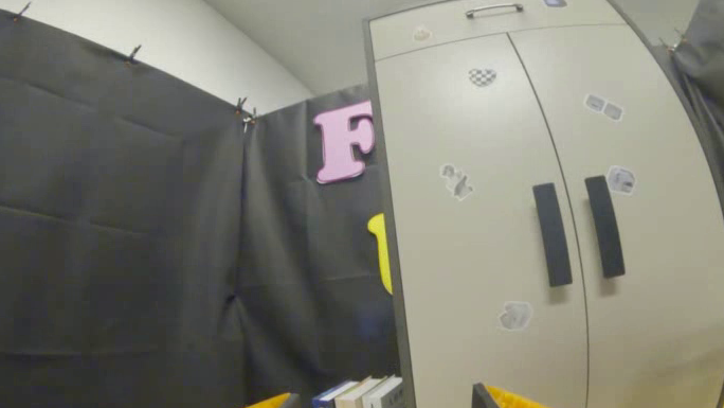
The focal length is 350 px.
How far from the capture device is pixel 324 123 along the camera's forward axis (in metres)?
1.298

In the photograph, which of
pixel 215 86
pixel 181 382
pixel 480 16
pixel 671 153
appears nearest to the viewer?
pixel 671 153

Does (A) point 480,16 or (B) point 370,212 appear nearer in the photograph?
(A) point 480,16

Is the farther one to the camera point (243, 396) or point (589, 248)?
point (243, 396)

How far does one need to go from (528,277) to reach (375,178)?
2.532ft

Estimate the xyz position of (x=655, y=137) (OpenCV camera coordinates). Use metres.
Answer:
(0.438, -0.130, 0.360)

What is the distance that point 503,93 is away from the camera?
0.491m

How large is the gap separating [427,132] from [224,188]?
0.960 meters

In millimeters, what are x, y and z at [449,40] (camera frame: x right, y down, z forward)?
(158, -358, 564)

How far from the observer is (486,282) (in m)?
0.436

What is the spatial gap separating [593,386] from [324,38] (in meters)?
2.816

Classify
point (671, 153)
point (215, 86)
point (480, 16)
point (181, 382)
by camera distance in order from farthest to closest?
point (215, 86), point (181, 382), point (480, 16), point (671, 153)

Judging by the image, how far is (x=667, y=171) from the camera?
0.344 meters

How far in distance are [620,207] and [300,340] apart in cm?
105.3

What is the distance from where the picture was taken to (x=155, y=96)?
3.443ft

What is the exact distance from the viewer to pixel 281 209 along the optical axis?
1.234 meters

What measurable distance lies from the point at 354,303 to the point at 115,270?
0.759 m

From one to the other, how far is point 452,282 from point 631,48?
1.880 feet

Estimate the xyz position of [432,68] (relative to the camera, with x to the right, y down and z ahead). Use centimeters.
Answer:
(12.2, -28.2, 56.2)

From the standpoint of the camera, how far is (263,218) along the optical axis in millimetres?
1220

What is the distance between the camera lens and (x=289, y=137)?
4.362 feet

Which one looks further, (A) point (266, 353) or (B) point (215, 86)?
(B) point (215, 86)

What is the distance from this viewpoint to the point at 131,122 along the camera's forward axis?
94.0 cm
